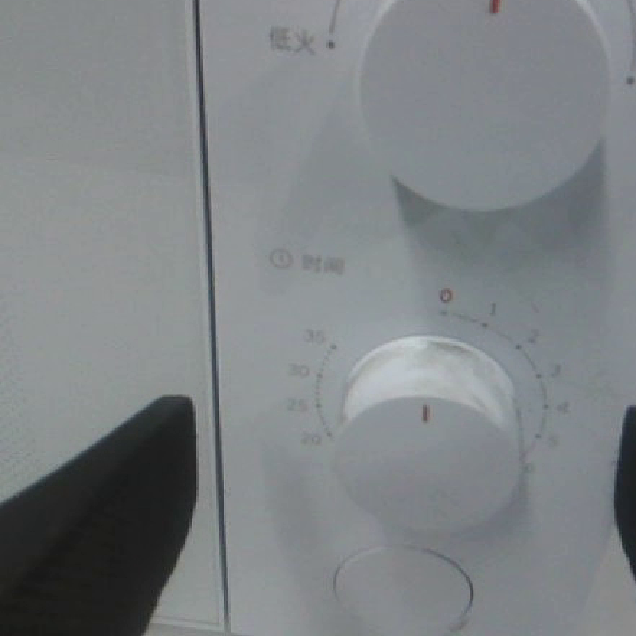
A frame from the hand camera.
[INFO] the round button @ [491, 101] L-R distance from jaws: Right by 1.0 cm.
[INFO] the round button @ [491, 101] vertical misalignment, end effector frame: Up by 5.8 cm.
